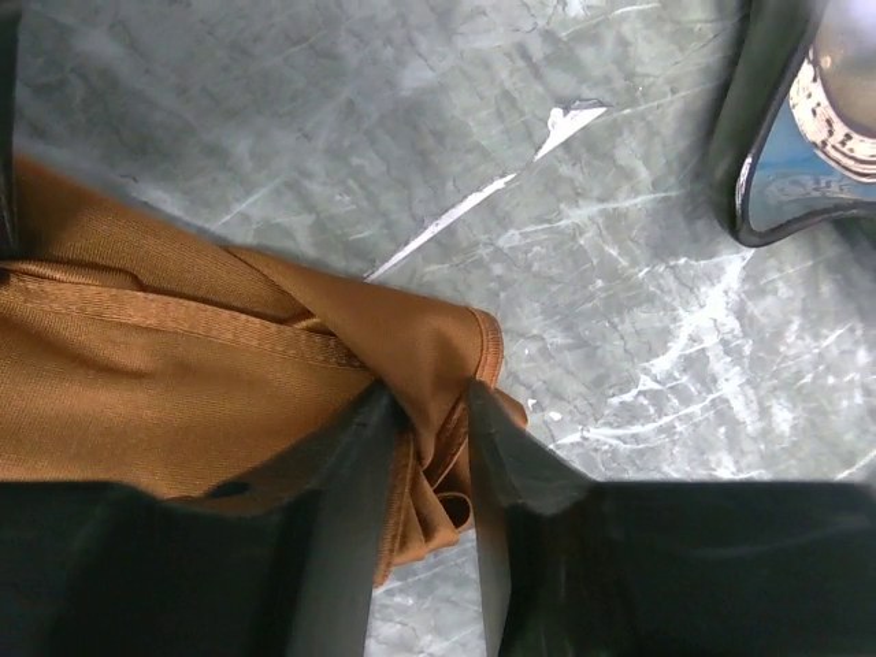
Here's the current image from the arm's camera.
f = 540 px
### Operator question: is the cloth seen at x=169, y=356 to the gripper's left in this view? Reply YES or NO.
YES

